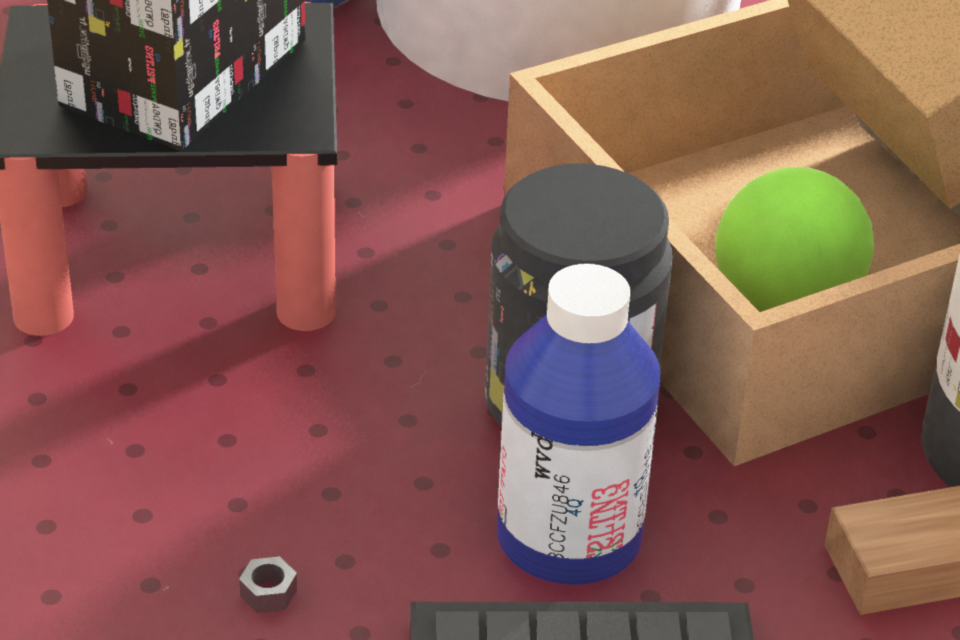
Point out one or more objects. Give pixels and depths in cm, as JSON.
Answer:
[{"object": "bottle", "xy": [577, 433], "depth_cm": 83.5}]

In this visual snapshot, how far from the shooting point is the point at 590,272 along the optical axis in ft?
2.742

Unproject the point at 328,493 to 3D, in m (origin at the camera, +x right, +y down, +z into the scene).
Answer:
(-0.062, 0.071, 0.922)

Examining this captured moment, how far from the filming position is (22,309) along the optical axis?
983 mm

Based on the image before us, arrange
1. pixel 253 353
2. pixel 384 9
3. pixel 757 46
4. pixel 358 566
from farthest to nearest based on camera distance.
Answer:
1. pixel 384 9
2. pixel 757 46
3. pixel 253 353
4. pixel 358 566

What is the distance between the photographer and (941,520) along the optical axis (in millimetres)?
889

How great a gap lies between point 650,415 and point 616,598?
81 mm

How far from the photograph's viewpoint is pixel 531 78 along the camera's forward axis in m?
1.023

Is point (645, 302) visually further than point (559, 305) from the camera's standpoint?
Yes

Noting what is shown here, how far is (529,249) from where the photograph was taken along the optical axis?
0.882m

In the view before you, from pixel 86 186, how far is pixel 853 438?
0.380 m

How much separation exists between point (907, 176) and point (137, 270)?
374 mm

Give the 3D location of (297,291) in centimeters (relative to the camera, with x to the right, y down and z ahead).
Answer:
(-8.0, -1.2, 98.5)

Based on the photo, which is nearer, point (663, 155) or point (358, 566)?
point (358, 566)

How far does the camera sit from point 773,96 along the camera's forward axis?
110.9 cm

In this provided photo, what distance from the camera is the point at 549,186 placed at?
911mm

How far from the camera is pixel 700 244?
1.050 metres

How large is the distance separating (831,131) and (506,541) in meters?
0.335
